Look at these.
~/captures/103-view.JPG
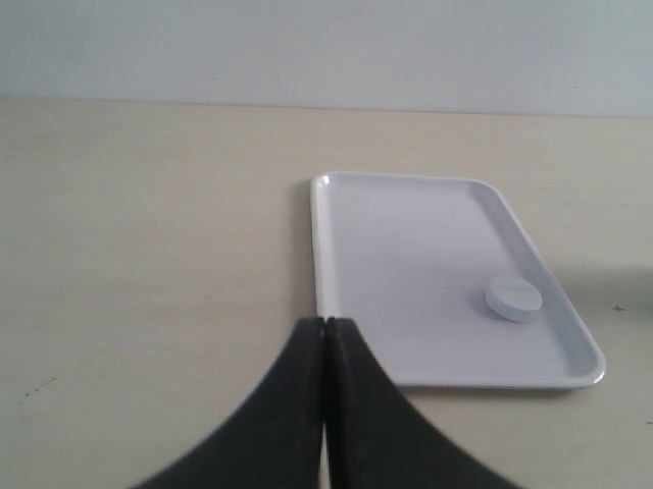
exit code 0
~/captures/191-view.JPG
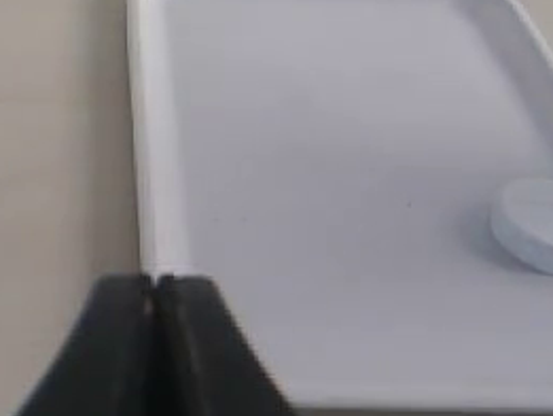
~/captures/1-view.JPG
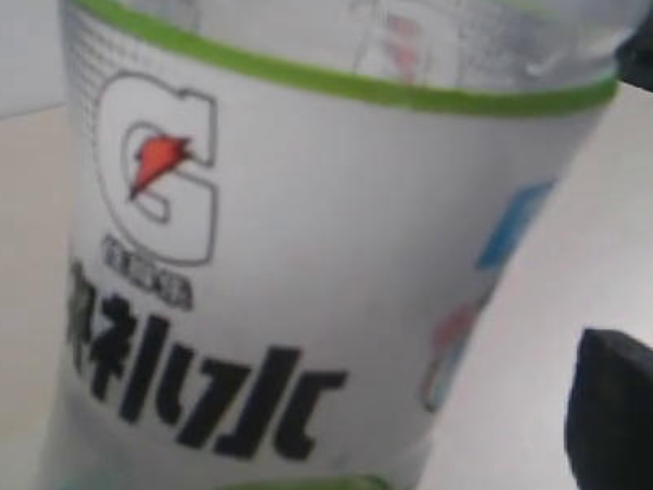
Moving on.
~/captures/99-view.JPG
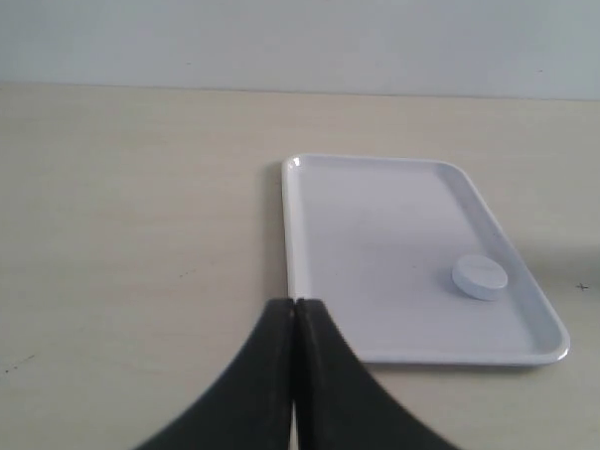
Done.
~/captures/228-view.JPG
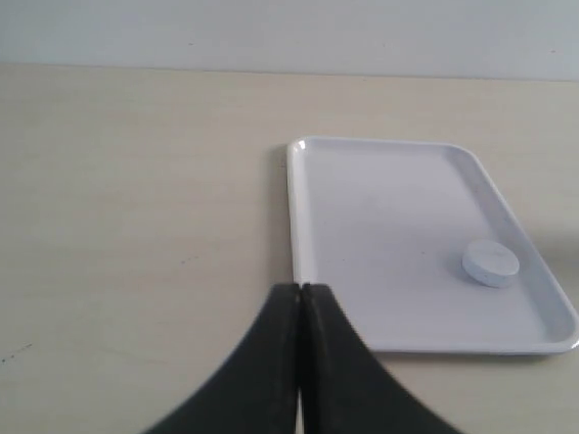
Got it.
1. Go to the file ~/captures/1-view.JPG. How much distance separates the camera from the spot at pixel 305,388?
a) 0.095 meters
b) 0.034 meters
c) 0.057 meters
a
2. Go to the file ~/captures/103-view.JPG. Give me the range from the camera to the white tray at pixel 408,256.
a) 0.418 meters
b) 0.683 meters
a
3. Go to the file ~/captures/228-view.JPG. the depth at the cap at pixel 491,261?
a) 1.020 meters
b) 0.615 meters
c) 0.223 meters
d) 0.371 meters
d
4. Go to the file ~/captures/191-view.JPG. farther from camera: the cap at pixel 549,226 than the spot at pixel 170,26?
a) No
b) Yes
a
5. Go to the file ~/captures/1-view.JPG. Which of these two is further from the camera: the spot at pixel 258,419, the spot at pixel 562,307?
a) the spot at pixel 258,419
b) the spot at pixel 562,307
b
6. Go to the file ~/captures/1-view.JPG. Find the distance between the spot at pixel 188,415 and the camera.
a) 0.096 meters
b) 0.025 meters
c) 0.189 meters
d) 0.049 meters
a
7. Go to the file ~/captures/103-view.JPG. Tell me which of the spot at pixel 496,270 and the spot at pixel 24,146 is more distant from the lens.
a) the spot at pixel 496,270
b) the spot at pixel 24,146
b
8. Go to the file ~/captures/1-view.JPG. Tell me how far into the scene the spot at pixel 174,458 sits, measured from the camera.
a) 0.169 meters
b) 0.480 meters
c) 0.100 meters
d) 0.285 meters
c
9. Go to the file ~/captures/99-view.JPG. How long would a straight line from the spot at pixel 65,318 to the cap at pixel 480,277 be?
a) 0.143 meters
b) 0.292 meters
b
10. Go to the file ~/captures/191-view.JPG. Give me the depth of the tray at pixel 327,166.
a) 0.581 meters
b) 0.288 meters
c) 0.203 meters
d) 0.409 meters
d
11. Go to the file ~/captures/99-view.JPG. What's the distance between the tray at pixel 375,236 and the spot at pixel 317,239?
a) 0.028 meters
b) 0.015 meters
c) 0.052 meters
c
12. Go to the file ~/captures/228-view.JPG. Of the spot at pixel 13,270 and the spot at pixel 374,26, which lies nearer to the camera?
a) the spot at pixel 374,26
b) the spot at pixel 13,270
b
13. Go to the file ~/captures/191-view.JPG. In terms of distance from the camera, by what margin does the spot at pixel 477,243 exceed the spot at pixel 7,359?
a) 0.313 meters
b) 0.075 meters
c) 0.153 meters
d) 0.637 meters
b
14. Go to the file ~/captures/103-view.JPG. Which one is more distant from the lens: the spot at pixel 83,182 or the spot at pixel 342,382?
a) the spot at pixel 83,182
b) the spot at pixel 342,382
a
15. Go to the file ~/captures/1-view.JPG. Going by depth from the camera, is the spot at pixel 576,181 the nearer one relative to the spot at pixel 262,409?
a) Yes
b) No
b
